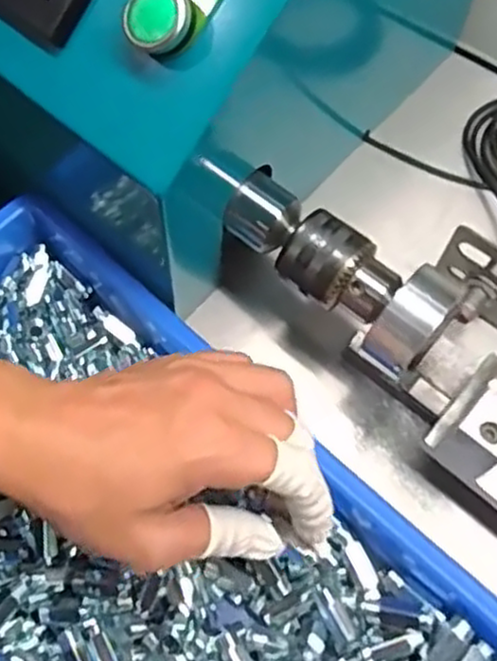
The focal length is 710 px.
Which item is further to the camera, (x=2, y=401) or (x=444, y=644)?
(x=444, y=644)

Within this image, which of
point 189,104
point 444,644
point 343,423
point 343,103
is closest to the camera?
point 189,104

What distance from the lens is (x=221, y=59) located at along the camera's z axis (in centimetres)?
28.0

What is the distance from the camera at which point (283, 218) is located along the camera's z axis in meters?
0.356

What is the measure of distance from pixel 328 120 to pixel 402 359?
240mm

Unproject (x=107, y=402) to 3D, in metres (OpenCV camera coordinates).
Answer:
(-0.058, 0.028, 0.292)

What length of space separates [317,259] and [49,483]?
0.517 feet

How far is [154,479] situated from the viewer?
0.907ft

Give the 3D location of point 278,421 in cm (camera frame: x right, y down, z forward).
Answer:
(1.1, 3.5, 30.6)

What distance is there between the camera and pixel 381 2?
0.491m

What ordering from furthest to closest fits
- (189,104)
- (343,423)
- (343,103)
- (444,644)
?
(343,103), (343,423), (444,644), (189,104)

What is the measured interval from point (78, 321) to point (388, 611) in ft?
0.697

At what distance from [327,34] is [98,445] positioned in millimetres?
357

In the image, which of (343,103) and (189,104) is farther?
(343,103)

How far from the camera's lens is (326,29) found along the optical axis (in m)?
0.496

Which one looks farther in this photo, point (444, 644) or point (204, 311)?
point (204, 311)

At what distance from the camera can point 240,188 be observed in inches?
14.04

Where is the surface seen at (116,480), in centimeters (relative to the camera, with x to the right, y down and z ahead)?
(-5.0, 5.5, 27.5)

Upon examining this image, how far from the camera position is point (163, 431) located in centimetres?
28.2

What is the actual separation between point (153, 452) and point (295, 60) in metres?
0.331

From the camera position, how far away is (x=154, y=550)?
0.939 ft

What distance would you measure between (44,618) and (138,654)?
1.90 inches

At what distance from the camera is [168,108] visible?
0.290 m
